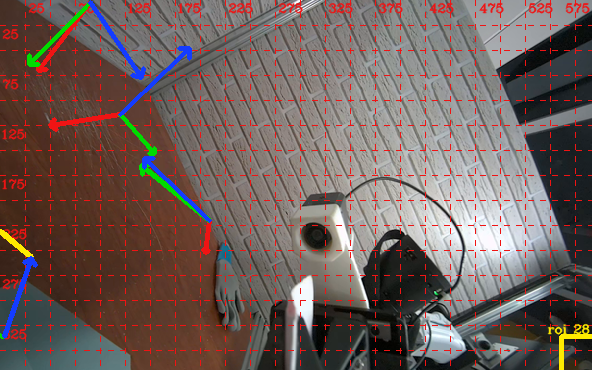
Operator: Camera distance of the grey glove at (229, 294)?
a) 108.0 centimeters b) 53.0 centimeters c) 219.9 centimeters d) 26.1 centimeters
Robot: b
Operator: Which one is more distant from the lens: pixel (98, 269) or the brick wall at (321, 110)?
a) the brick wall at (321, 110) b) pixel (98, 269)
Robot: a
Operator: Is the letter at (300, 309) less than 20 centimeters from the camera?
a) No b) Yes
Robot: b
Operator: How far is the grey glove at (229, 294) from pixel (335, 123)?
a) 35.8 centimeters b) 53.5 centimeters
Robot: b
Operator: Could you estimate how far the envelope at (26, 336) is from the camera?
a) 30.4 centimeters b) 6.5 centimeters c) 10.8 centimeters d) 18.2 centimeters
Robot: d
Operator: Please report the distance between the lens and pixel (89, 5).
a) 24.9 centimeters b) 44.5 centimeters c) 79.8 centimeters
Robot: b
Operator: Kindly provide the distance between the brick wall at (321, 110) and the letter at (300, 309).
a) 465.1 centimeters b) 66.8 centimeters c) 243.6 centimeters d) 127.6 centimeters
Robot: b
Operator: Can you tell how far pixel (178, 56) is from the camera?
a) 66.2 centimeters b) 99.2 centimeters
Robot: a
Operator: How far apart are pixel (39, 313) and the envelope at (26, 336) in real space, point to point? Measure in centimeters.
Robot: 2.0 centimeters
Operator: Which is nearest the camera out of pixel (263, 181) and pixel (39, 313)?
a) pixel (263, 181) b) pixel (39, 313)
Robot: b
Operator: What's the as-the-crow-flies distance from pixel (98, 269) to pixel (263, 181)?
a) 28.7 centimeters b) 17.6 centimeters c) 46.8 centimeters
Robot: c
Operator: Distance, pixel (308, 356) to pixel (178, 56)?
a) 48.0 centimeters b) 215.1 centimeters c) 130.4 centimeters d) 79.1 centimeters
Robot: d
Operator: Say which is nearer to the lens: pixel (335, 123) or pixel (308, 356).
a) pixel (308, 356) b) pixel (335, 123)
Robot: a
